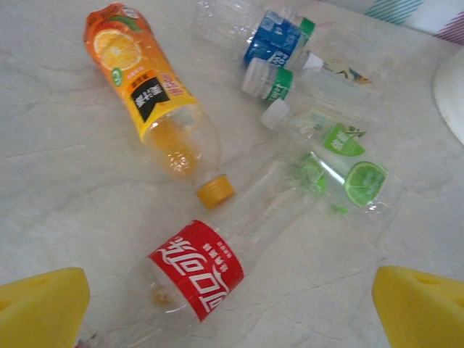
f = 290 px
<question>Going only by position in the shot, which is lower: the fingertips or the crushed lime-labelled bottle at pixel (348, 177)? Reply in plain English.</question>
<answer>The fingertips are lower in the shot.</answer>
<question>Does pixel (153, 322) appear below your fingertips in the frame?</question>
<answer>Yes.</answer>
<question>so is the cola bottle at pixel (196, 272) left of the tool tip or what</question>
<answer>Yes.</answer>
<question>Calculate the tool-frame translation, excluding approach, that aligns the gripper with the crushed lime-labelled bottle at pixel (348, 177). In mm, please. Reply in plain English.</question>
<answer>In gripper coordinates, pointing the fingers straight at the crushed lime-labelled bottle at pixel (348, 177) calls for a shift of 116 mm to the right and 51 mm down.</answer>
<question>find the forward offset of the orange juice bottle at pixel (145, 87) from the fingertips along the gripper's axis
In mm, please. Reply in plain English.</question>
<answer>Moving straight along its axis, the tool tip reaches the level of the orange juice bottle at pixel (145, 87) after 178 mm.</answer>
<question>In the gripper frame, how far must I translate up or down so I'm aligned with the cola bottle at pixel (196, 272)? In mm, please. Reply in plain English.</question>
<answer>The TCP, moving up or down in the tool frame to center on the cola bottle at pixel (196, 272), needs to go 68 mm down.</answer>
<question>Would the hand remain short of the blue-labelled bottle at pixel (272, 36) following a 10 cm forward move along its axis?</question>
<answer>Yes.</answer>
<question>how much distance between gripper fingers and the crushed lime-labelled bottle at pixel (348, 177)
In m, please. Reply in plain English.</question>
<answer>The crushed lime-labelled bottle at pixel (348, 177) sits 0.217 m from the gripper's fingertips.</answer>
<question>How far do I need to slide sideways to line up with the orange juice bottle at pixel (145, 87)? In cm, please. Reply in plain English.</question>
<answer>The left-right offset of the orange juice bottle at pixel (145, 87) with respect to the end effector is 6.9 cm to the left.</answer>
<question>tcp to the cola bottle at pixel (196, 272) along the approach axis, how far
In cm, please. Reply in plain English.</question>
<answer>For the fingertips to be even with the cola bottle at pixel (196, 272), the arm must advance 7.3 cm.</answer>
